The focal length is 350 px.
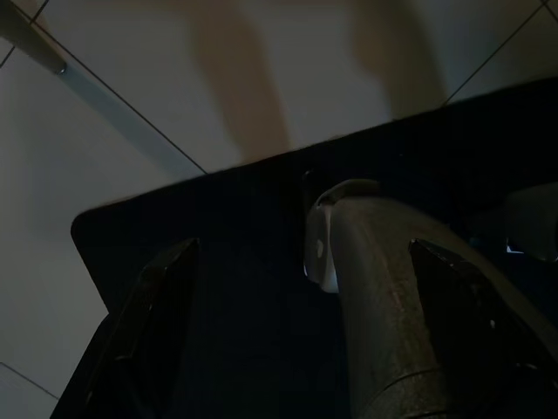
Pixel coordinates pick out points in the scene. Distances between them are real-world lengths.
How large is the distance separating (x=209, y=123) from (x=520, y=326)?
548 millimetres

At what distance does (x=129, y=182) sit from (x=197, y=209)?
12.0 centimetres

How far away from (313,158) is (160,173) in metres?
0.257

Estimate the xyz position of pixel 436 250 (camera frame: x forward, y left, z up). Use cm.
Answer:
(9.7, -4.4, -1.1)

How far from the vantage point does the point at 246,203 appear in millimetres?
603

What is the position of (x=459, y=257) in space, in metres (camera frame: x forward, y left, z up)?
(0.090, -0.047, -0.012)

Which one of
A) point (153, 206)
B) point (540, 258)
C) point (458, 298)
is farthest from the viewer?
point (153, 206)

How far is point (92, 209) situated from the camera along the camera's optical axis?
1.919ft

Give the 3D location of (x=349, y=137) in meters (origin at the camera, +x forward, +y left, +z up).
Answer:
(0.588, -0.116, 0.125)

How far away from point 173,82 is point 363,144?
0.325 meters

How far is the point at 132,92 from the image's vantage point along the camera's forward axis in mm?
543

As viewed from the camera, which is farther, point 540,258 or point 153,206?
point 153,206

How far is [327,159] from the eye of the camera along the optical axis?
595 mm

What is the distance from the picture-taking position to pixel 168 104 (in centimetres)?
55.2

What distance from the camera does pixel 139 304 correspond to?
0.244 ft

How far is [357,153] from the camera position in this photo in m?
0.596

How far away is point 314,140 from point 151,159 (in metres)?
0.272

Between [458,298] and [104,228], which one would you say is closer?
[458,298]

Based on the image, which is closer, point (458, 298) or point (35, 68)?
point (458, 298)

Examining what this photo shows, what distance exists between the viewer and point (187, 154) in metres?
0.574

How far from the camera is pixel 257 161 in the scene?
0.587 m

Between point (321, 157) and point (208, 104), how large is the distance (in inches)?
8.05

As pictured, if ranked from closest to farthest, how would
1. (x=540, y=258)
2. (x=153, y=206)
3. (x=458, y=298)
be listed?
(x=458, y=298)
(x=540, y=258)
(x=153, y=206)
